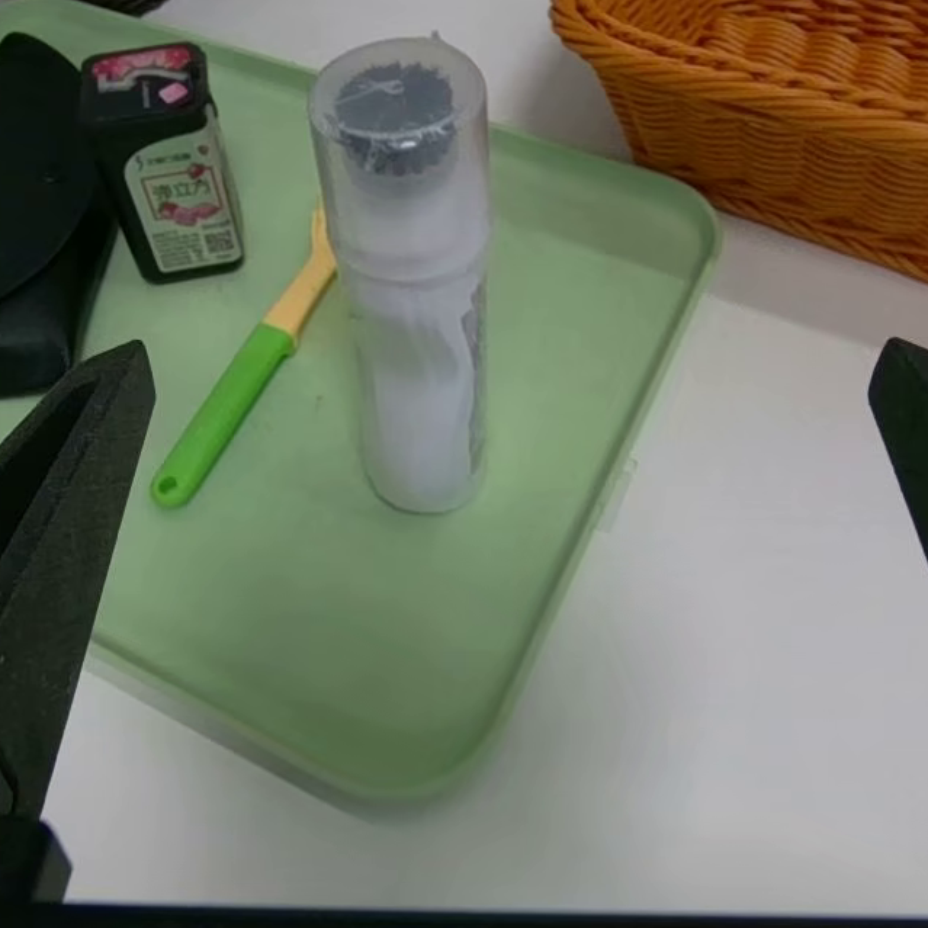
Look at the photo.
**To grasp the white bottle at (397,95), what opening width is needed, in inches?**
That'd be about 1.3 in.

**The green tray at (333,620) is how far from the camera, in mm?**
Estimated at 291 mm.

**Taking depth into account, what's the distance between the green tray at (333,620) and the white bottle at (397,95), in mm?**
Somewhere around 164 mm.

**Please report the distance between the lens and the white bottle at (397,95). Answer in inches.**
Its depth is about 7.7 in.

